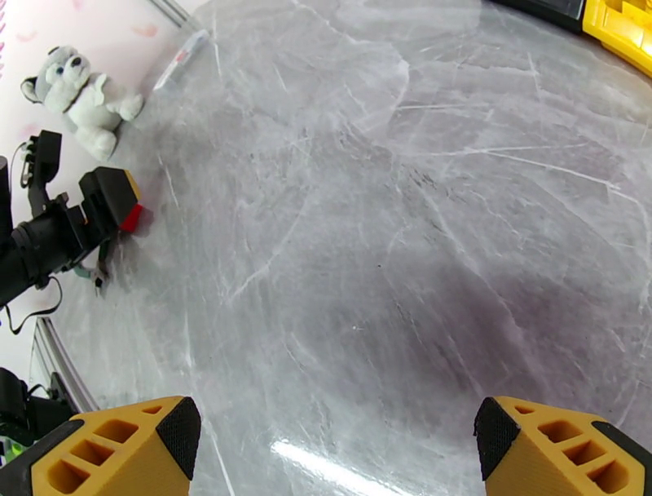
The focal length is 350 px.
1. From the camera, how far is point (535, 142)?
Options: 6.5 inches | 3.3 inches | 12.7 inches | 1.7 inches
6.5 inches
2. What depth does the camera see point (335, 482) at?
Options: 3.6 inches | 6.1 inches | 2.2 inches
6.1 inches
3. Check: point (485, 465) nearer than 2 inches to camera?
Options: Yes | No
No
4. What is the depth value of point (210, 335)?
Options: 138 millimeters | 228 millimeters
228 millimeters
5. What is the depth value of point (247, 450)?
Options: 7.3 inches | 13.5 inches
7.3 inches
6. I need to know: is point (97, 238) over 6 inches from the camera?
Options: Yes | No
Yes
